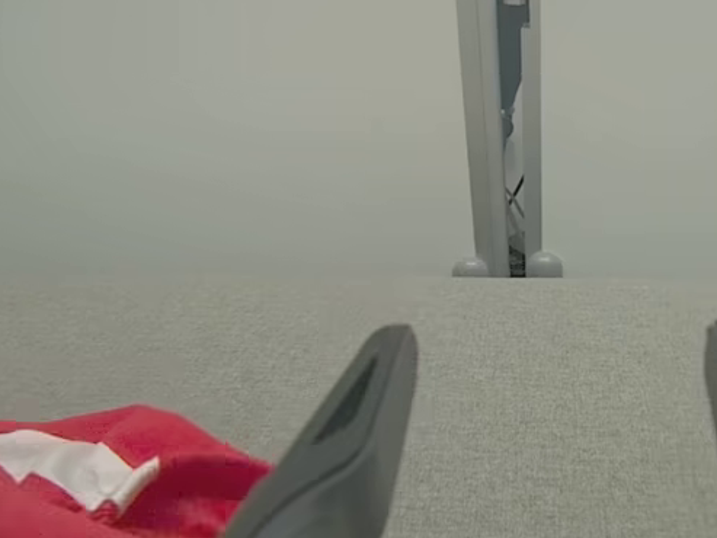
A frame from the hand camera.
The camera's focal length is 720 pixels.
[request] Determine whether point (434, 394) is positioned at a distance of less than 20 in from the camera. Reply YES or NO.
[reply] YES
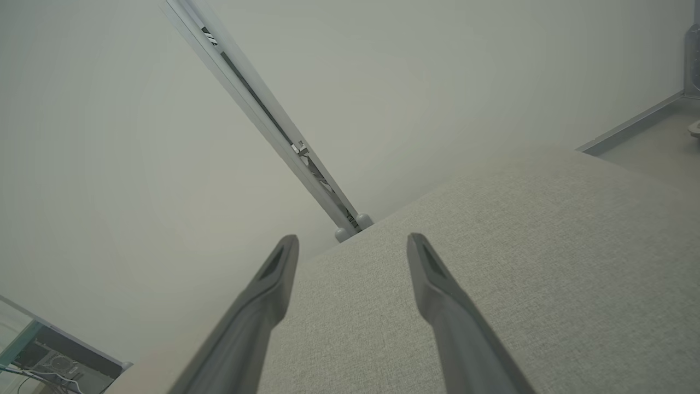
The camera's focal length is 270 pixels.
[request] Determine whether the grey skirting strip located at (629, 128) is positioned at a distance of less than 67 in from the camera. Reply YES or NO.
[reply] YES
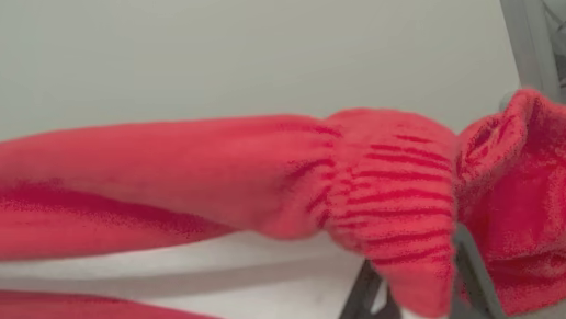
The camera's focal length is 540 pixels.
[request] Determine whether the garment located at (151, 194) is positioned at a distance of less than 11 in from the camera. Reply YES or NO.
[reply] YES
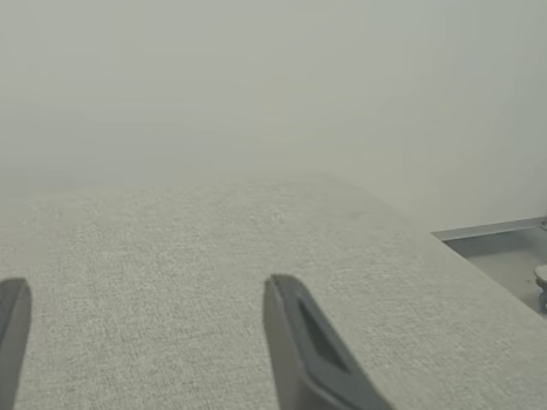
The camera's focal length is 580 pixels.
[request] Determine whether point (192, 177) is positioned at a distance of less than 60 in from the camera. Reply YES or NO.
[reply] YES
